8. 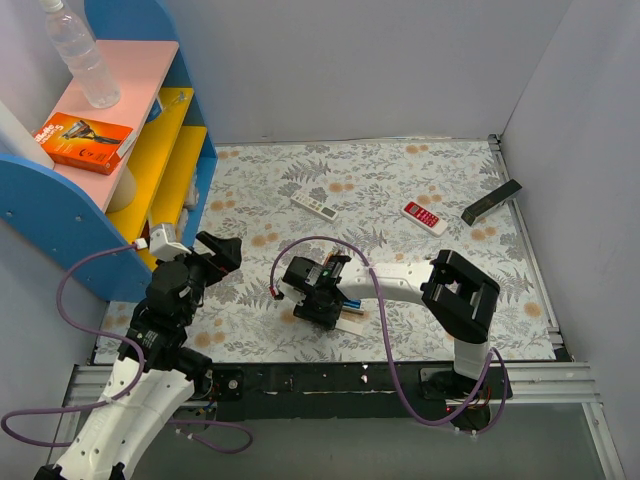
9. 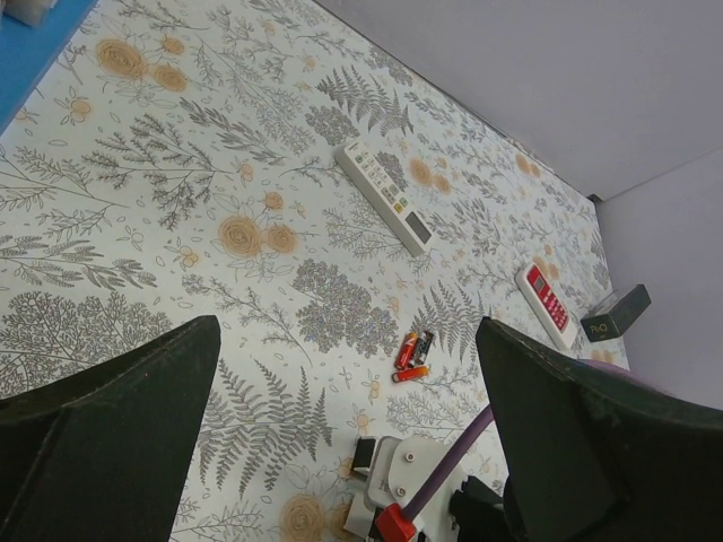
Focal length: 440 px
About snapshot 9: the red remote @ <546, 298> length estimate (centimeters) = 13.3
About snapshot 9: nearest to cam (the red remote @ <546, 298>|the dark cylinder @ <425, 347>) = dark cylinder
